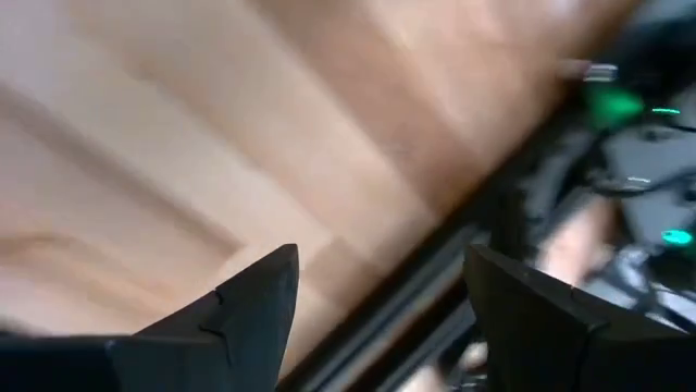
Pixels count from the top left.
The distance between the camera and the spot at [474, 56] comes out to 8 in.
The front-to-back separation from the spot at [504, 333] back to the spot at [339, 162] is 5 in.
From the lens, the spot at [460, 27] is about 8 in away.
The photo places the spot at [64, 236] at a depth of 7 in.
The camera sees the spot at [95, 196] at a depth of 6 in.
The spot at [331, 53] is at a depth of 7 in.
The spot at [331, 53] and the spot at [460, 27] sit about 3 in from each other.
